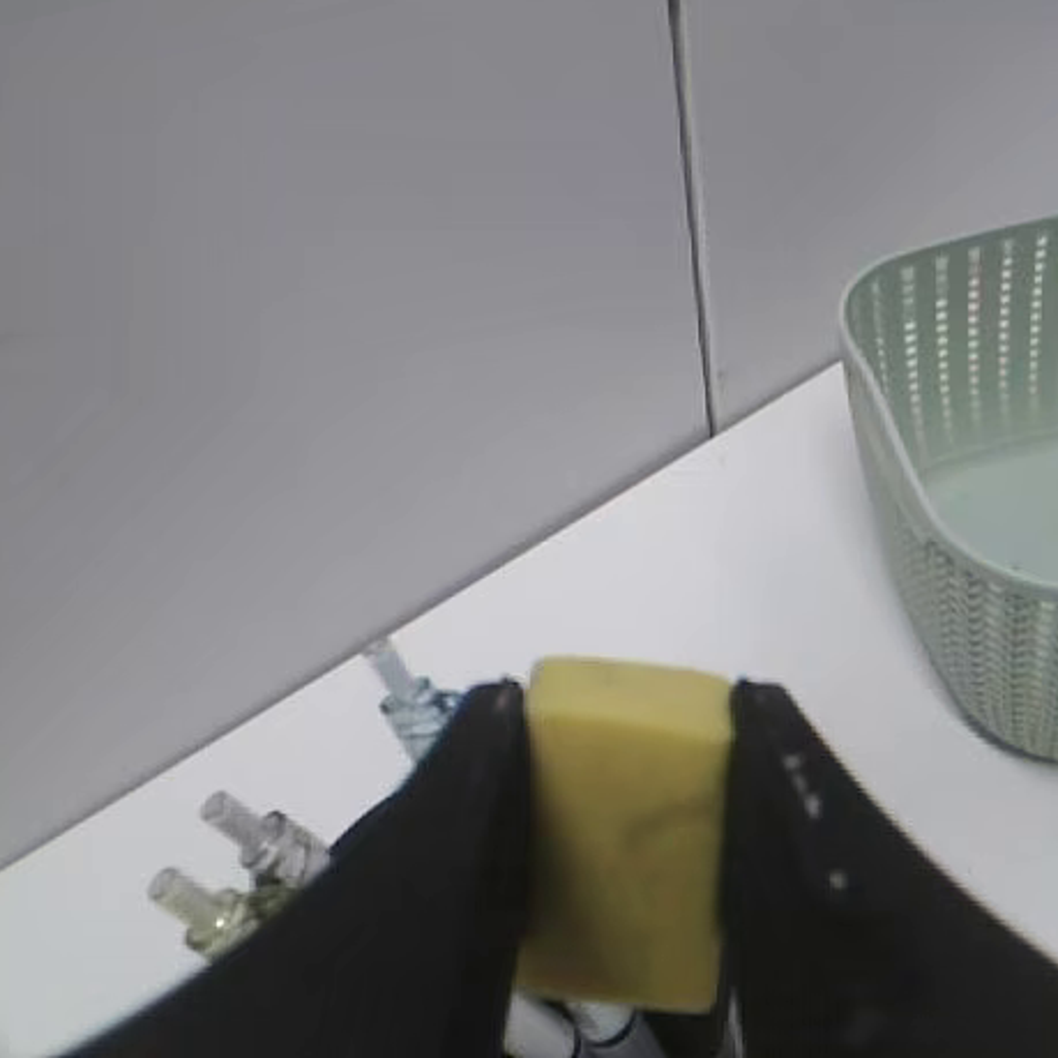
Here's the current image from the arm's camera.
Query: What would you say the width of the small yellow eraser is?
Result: Looks like 1.7 centimeters.
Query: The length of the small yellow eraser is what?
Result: close to 3.2 centimeters
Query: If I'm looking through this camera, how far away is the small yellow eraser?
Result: 10.1 centimeters from the camera.
